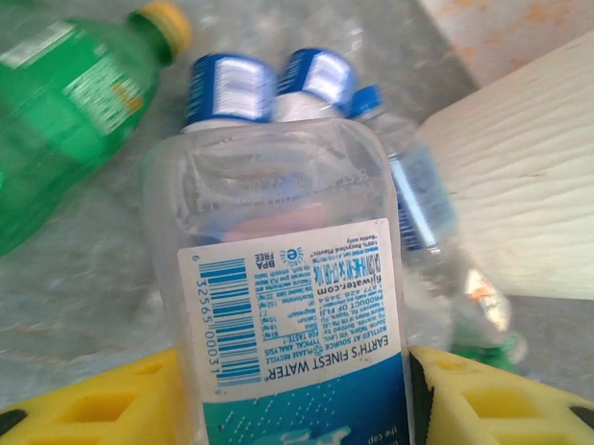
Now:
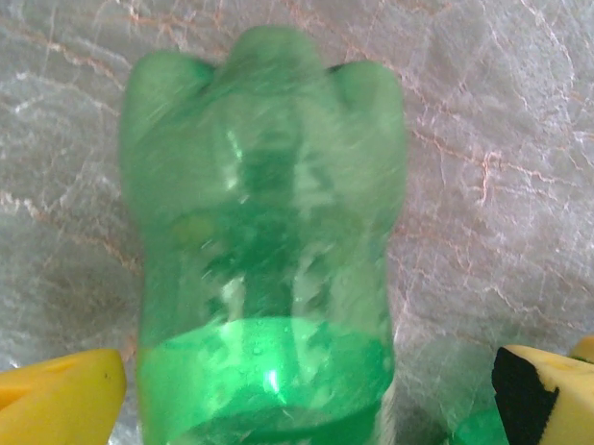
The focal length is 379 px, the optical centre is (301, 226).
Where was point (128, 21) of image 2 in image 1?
out of view
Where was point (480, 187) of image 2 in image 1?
out of view
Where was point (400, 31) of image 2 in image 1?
out of view
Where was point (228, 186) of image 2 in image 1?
out of view
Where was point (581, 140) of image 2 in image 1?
out of view
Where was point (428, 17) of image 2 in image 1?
out of view
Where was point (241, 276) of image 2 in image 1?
out of view
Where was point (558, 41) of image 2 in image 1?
out of view
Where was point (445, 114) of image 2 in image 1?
out of view
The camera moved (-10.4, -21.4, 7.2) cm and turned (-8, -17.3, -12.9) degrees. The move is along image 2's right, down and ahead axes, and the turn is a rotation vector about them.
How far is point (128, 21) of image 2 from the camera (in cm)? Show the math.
Same point in image 1: out of view, so can't triangulate
Depth by eye ≈ 10.4 cm
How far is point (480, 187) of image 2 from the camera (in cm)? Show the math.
Same point in image 1: out of view, so can't triangulate
Depth by eye ≈ 15.0 cm
